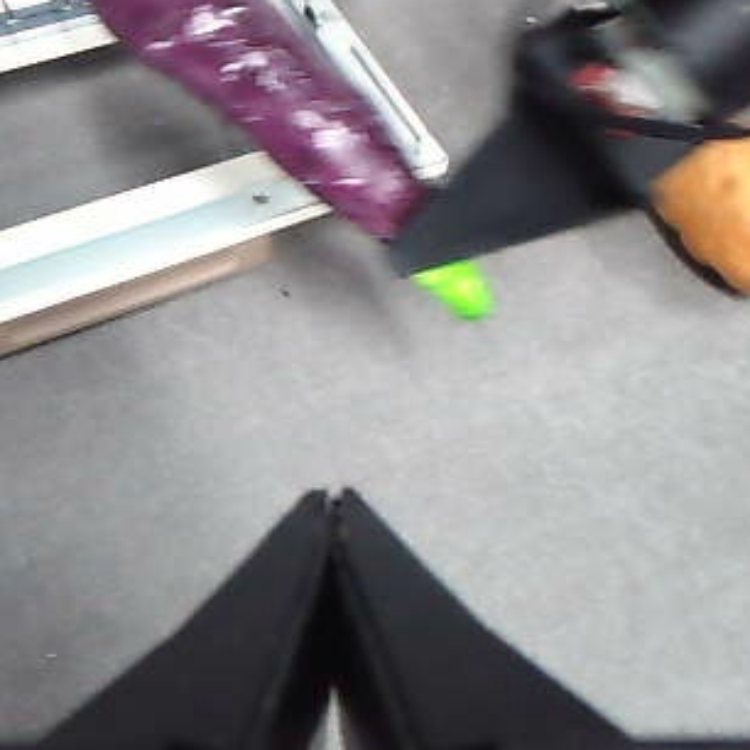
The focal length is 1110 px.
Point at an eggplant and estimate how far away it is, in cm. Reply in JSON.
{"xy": [177, 1], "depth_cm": 38.7}
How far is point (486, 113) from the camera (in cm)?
56.2
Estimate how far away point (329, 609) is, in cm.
10.9
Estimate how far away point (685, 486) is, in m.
0.456
